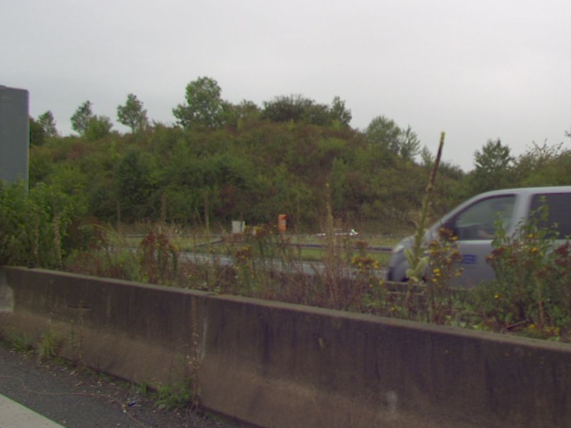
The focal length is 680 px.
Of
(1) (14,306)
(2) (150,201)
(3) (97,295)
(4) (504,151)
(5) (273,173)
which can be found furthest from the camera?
(5) (273,173)

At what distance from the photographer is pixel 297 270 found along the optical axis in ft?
18.4

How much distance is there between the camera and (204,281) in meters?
7.60

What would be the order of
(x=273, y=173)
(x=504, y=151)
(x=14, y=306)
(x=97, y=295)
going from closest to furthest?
(x=97, y=295), (x=14, y=306), (x=504, y=151), (x=273, y=173)

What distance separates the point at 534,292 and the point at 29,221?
21.7 feet

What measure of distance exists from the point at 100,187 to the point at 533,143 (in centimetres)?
4605

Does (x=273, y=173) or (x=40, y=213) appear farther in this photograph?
(x=273, y=173)

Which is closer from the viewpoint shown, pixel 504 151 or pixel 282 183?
pixel 504 151

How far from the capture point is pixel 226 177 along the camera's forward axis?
7464 cm

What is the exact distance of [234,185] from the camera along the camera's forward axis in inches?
2914

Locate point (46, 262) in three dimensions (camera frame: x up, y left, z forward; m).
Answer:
(-0.60, 3.03, 9.26)

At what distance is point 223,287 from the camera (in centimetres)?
726

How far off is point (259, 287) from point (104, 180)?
74.3 meters

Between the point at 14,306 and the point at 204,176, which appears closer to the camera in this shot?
the point at 14,306

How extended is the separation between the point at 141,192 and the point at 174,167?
165 inches

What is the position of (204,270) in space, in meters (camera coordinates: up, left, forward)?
(-0.60, 0.87, 7.72)

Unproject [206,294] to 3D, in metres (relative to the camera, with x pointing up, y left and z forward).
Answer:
(-0.76, 0.75, 6.85)

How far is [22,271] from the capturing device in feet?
26.7

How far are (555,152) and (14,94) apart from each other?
41193 millimetres

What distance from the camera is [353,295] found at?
21.9 ft

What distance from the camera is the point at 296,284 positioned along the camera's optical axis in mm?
6845

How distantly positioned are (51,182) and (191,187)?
209 ft

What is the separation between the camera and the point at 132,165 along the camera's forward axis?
244ft
